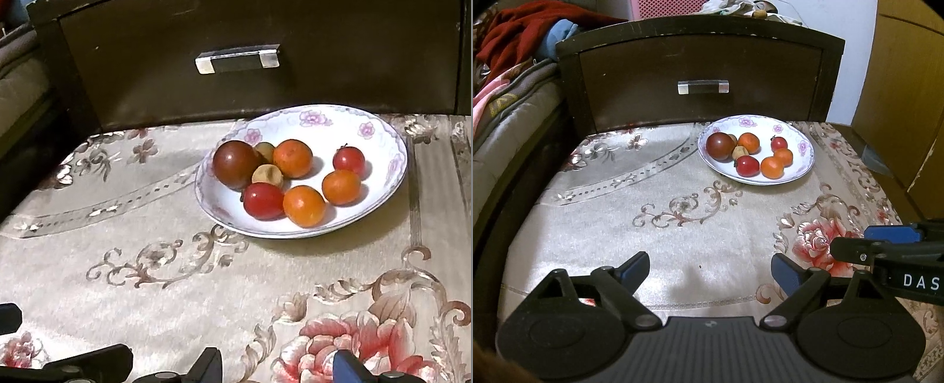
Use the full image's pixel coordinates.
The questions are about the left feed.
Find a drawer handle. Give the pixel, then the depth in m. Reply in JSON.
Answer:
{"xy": [237, 58], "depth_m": 0.393}

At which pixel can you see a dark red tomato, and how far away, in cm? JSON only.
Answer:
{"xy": [236, 163], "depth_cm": 33.7}

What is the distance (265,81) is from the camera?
41.9 cm

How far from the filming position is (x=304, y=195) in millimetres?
291

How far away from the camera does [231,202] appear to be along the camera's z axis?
0.342 meters

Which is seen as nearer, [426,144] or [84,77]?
[426,144]

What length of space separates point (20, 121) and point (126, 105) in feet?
0.504

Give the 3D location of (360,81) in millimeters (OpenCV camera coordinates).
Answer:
(124, -117, 384)

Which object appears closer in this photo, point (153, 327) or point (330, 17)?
point (153, 327)

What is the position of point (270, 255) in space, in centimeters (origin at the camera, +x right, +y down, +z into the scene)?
(2.7, 4.9, 30.2)

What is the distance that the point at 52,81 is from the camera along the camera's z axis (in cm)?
52.7

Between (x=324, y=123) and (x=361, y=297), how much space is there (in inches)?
7.71

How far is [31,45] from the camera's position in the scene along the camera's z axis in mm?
476

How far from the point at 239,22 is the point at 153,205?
0.205 meters

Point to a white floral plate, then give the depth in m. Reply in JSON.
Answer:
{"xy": [376, 175], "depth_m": 0.319}

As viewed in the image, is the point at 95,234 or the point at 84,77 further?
the point at 84,77

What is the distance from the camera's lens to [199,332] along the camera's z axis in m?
0.264

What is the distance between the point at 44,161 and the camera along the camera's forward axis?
1.665 ft

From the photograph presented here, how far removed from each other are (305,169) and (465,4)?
221mm

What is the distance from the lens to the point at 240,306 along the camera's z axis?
27.3 centimetres
